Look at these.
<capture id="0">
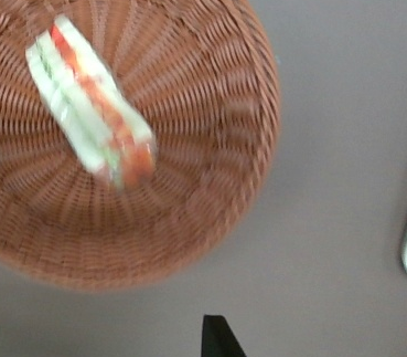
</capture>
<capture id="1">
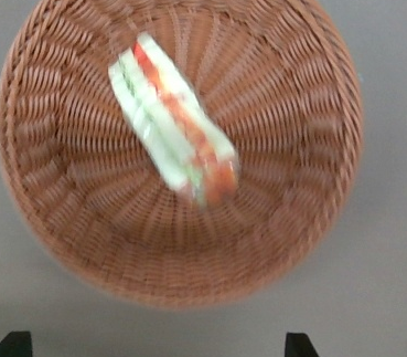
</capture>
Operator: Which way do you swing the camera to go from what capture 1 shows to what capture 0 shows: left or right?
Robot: right
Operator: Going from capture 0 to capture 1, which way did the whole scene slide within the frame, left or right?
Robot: right
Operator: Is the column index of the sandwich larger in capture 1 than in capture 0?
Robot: yes
